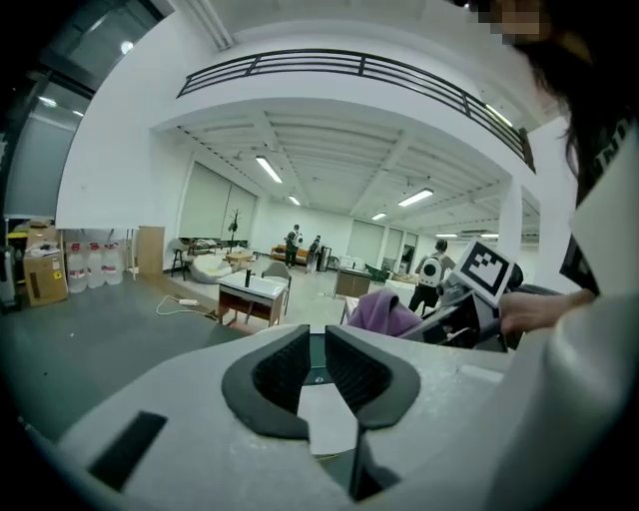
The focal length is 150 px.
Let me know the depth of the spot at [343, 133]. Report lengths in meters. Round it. ~1.86 meters.
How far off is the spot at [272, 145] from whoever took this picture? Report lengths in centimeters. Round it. ~219 centimeters.
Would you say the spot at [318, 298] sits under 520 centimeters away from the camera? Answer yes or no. Yes.
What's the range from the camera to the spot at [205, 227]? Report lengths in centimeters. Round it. ~366 centimeters.
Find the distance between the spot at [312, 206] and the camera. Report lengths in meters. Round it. ~5.13 meters.
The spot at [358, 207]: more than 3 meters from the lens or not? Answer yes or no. Yes.
